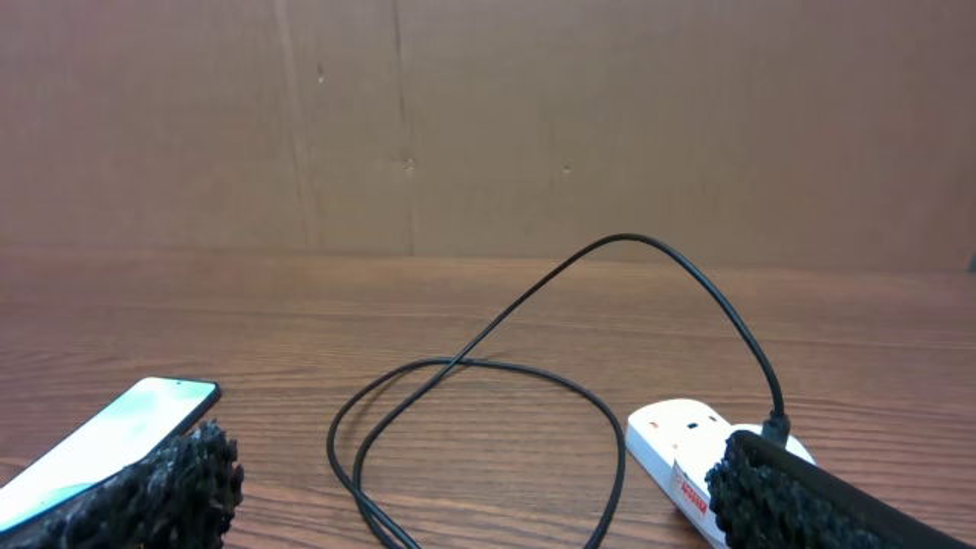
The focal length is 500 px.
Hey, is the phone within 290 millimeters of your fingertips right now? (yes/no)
No
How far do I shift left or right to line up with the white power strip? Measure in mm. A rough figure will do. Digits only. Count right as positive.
125
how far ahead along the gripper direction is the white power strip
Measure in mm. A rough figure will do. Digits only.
175
